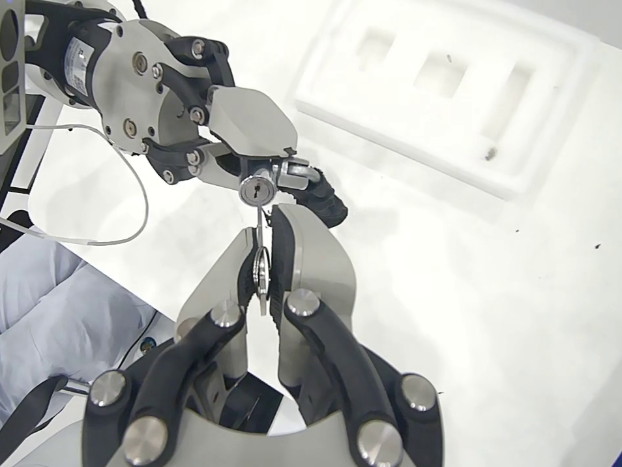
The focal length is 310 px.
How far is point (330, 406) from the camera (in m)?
0.071
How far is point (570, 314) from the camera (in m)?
0.358
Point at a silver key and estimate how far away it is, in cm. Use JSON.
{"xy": [261, 269], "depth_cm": 11.4}
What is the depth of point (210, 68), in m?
0.173
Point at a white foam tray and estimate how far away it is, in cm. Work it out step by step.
Location: (441, 90)
Edges: (326, 21), (562, 123)
Apparent span = sqrt((562 - 326)**2 + (123 - 21)**2) = 257 px
Real span ~ 31.7 cm
Distance = focal length * real span / apparent span = 310 * 31.7 / 257 = 38.2 cm
